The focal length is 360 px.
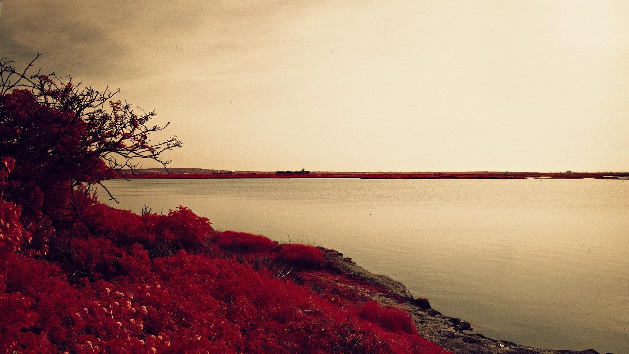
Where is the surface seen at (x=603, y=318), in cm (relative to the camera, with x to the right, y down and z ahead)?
(998, 489, 1250)

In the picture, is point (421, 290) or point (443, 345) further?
point (421, 290)

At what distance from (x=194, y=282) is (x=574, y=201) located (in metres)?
66.2

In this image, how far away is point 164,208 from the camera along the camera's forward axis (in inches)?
1694

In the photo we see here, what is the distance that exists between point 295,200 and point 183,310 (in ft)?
175

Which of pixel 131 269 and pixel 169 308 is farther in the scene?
pixel 131 269

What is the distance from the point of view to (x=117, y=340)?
6051 millimetres

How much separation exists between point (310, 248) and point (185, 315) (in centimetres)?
1157

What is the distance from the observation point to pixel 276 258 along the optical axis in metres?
18.7

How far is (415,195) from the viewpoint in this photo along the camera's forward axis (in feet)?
247

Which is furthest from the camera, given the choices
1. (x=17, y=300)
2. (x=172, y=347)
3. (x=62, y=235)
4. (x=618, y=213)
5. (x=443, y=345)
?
(x=618, y=213)

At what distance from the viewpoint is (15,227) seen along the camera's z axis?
4.48 metres

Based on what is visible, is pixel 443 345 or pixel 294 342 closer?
pixel 294 342

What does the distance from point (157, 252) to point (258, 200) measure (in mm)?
46997

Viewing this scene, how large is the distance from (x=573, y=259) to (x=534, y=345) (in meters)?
13.5

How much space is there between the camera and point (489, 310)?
13227 millimetres

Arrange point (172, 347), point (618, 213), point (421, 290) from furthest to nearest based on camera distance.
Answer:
point (618, 213)
point (421, 290)
point (172, 347)

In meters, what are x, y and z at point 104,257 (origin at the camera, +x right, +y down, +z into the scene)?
(-6.35, 2.42, 10.97)

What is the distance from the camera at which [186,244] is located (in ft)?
50.3

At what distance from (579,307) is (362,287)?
8099mm

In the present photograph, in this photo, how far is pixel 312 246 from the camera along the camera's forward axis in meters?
19.9

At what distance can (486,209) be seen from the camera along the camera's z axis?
46000 mm

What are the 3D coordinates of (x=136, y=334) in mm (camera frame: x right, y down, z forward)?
(-3451, 3052, 7012)
